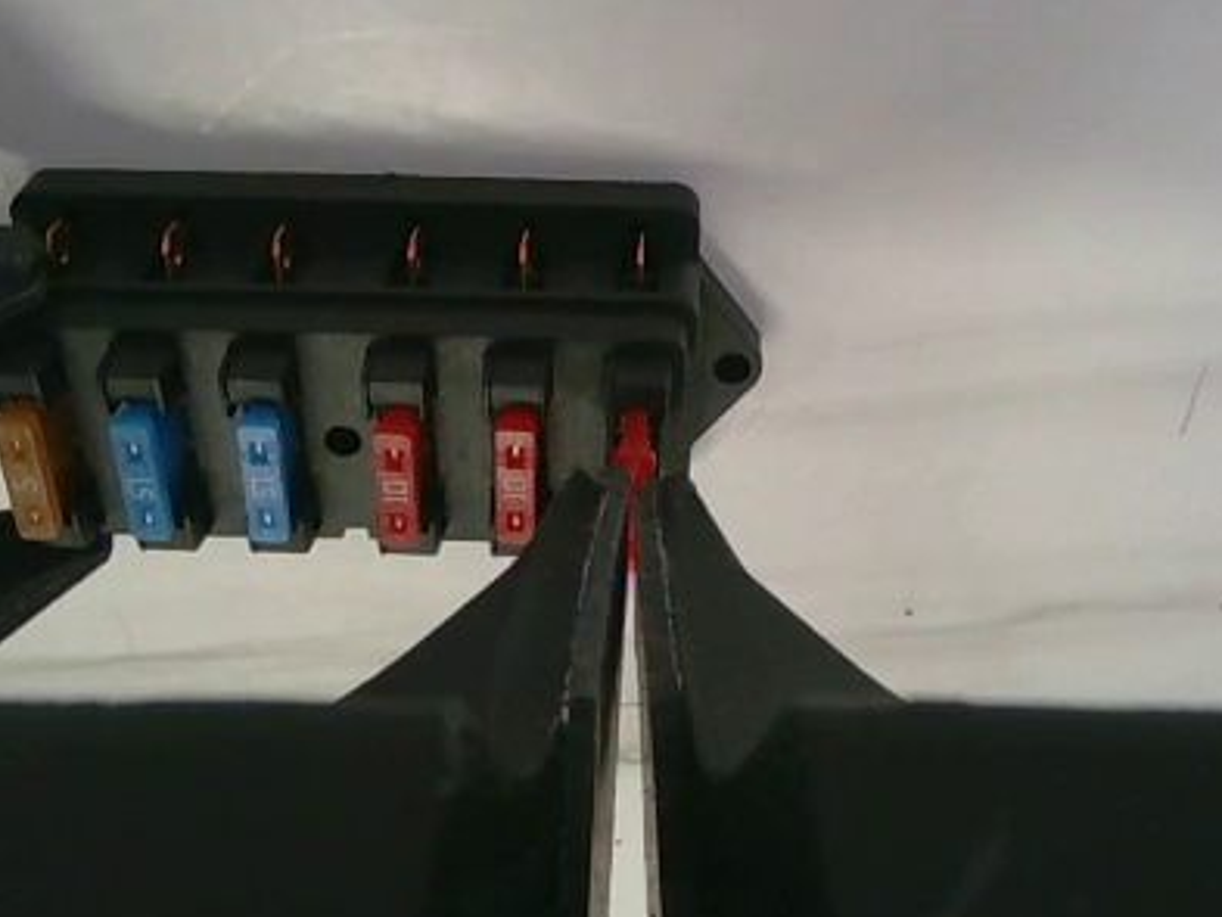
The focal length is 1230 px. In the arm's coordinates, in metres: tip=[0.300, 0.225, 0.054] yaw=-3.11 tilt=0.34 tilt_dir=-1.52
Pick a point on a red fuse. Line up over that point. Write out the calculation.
Red fuse: at (399, 427)
Going straight down, the gripper lands at: (611, 427)
Error right in the image ≈ -0.027 m
Error up in the image ≈ 0.002 m
Image right, in the arm's axes = (cos(yaw), sin(yaw)) = (cos(-3.11), sin(-3.11)) = (-1.000, -0.032)
Image up, in the arm's axes = (-sin(yaw), cos(yaw)) = (0.032, -1.000)
Move = error right · image right + error up · image up = -0.027 · (-1.000, -0.032) + 0.002 · (0.032, -1.000) = (0.027, -0.001) m
Goal = tip + move = (0.300, 0.225) + (0.027, -0.001) = (0.327, 0.224) m
Distance to move = √(0.027² + (-0.001)²) = 0.027 m
Lined up before moving (within 0.02 m)? 0.027 ≥ 0.02, so no
